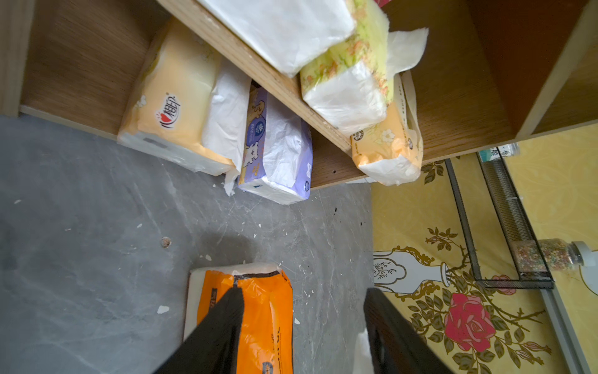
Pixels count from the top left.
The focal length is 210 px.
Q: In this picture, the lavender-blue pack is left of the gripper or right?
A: Left.
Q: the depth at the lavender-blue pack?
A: 23.9 cm.
